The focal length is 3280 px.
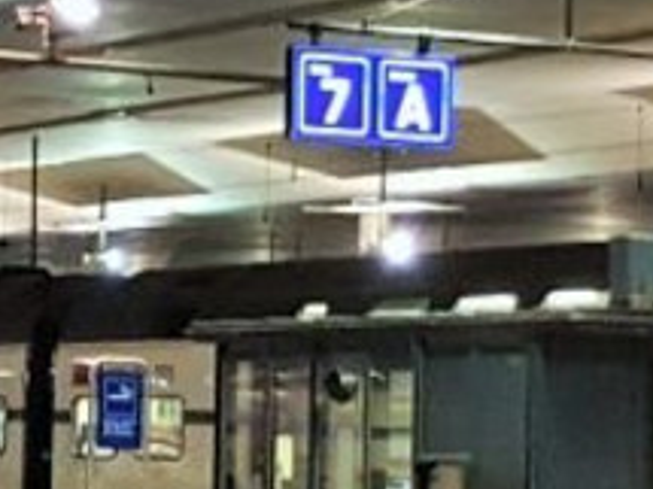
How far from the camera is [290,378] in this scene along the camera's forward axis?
1702 centimetres

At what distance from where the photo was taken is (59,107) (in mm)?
34078

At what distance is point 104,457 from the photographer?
88.6ft

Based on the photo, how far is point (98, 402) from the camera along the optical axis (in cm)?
2119

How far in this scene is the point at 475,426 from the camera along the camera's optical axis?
15.8 metres

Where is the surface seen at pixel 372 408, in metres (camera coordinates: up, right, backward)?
(-0.81, 0.22, -16.40)

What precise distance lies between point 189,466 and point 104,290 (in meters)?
2.97

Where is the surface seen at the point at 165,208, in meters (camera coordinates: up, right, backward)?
(0.48, -2.11, -43.25)

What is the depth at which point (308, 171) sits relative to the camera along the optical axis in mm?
38684

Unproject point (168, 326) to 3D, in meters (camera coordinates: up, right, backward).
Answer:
(-0.67, -1.28, -26.68)

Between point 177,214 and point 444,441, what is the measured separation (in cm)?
2813

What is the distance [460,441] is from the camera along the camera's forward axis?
52.0 feet

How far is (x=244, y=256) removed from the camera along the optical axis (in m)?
48.0

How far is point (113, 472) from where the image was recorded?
26.9m
